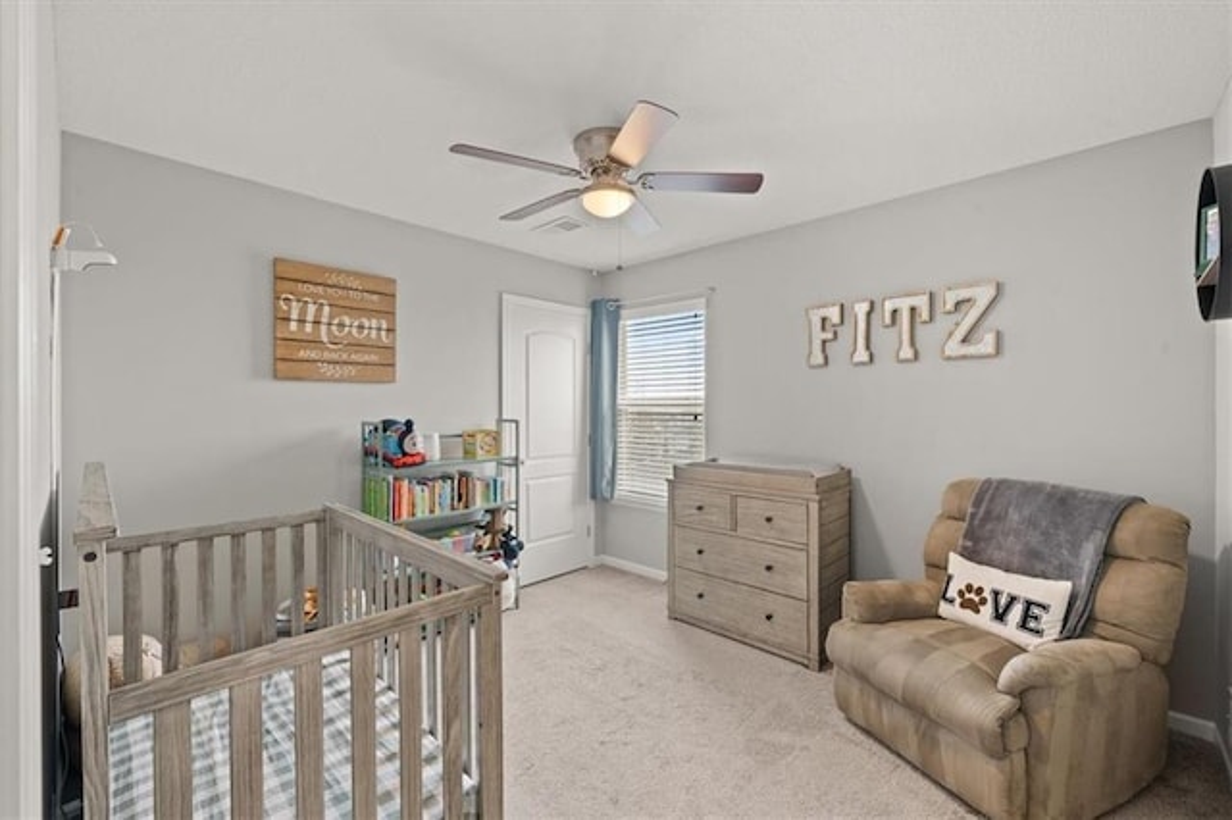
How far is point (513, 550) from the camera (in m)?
3.792
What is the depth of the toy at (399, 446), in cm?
328.3
